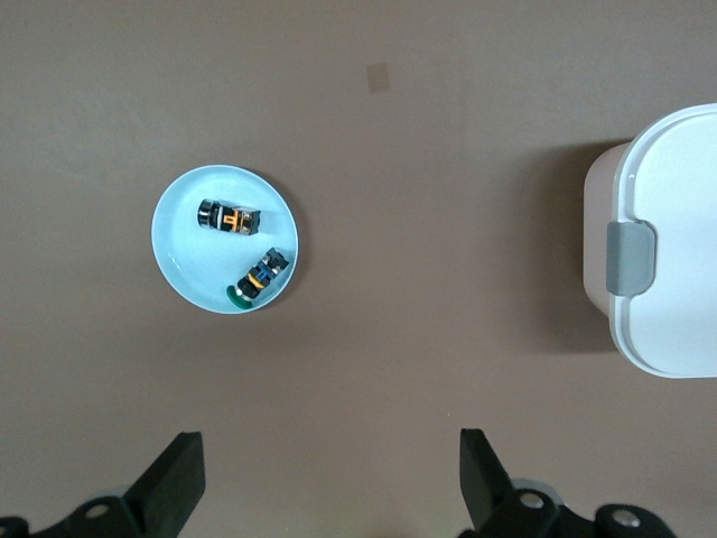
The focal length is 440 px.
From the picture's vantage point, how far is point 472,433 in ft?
0.469

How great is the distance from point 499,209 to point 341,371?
0.947 feet

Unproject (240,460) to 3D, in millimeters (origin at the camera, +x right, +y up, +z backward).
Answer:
(-175, -268, -622)

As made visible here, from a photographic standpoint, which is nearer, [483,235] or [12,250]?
[483,235]

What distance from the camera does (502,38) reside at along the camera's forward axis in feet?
1.559

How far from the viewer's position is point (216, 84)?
510 millimetres

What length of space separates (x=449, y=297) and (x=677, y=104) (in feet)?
1.082

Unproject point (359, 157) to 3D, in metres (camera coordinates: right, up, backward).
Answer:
(-0.004, 0.138, -0.516)

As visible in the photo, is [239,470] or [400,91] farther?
[239,470]

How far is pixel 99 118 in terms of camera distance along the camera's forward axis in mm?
530

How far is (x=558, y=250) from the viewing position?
1.712 feet

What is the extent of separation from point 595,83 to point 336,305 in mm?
394

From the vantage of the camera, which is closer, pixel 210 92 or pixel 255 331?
pixel 210 92

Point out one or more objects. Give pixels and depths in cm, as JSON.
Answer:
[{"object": "white box", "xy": [671, 247], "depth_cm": 36.3}, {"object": "blue plate", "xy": [179, 262], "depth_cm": 56.3}]

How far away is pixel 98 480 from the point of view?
0.651 metres

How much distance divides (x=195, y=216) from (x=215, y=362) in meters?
0.198

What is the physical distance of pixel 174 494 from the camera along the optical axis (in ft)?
0.414

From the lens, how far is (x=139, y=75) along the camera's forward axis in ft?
1.689
